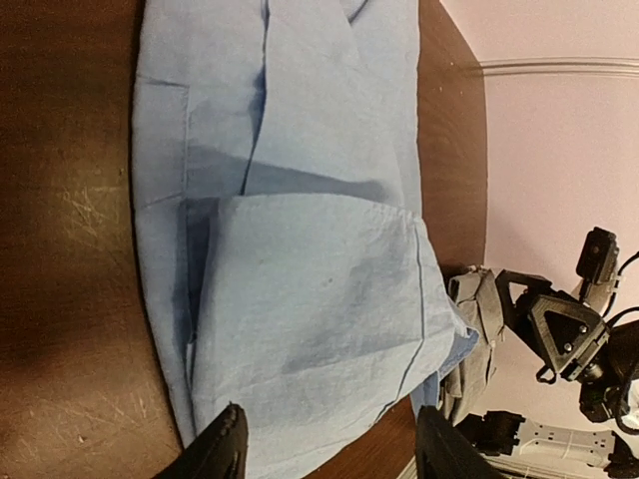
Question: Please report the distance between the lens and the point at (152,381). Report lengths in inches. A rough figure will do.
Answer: Roughly 5 in.

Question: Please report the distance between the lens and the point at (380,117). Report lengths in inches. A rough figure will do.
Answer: Roughly 9 in.

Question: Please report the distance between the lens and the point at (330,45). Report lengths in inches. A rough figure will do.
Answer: Roughly 7 in.

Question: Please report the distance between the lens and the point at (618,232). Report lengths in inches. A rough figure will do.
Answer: Roughly 21 in.

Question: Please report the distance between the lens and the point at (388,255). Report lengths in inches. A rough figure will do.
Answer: Roughly 7 in.

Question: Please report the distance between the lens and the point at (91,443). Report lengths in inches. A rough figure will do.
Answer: Roughly 4 in.

